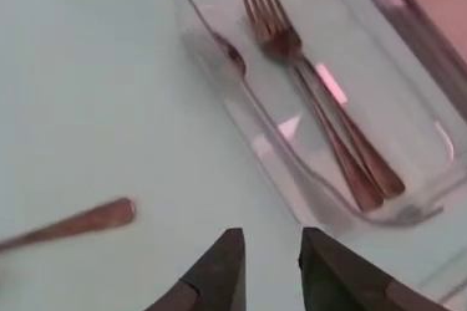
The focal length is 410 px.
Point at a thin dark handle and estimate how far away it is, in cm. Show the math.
Pixel: (387, 181)
Edge pixels: (303, 57), (398, 196)
Size in the image = sqrt((398 - 303)^2 + (196 - 57)^2) = 168 px
Actual size: about 13.6 cm
Depth = focal length * actual size / size in the image = 410 * 13.6 / 168 = 33.2 cm
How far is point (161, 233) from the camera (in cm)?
28.9
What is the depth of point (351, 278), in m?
0.078
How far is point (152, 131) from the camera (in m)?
0.313
